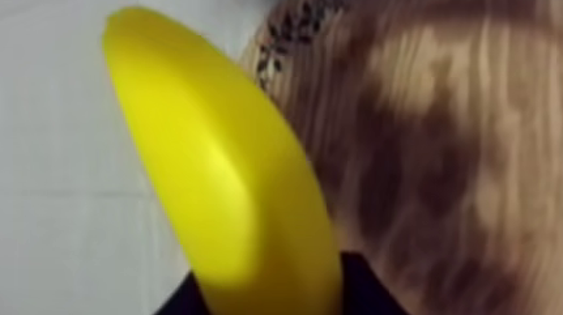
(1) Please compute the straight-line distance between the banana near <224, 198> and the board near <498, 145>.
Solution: approx 22.5 cm
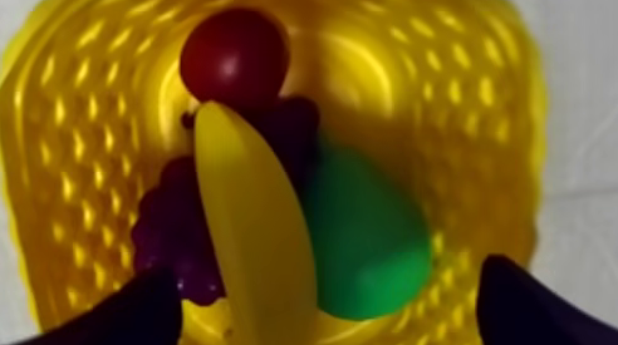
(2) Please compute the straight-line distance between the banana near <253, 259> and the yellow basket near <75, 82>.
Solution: approx 9.6 cm
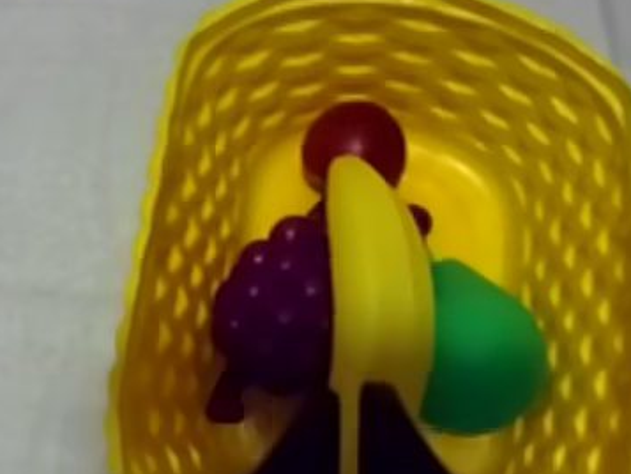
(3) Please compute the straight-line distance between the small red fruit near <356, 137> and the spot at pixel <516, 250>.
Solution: approx 9.7 cm
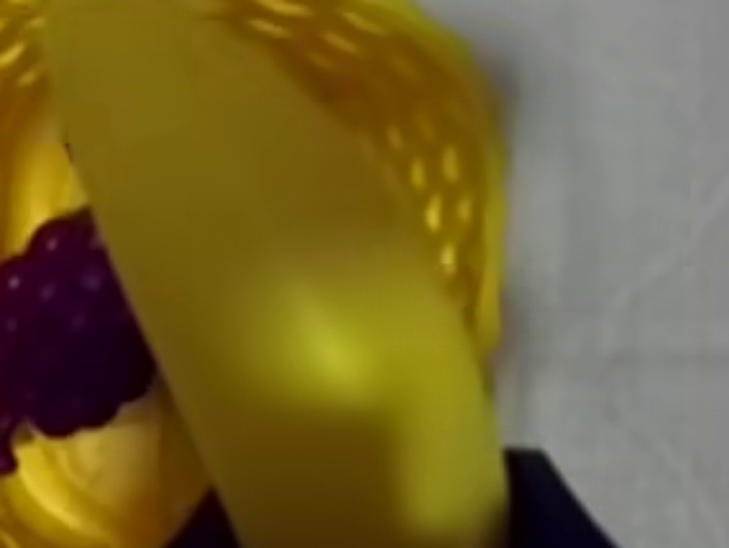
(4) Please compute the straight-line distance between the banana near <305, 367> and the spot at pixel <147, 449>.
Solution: approx 27.7 cm
